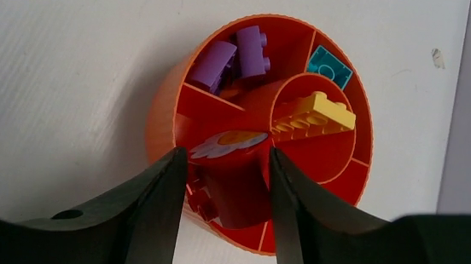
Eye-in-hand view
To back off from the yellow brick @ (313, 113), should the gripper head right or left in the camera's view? left
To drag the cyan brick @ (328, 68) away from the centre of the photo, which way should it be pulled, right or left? right
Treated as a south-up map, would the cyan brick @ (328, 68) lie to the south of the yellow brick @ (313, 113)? yes
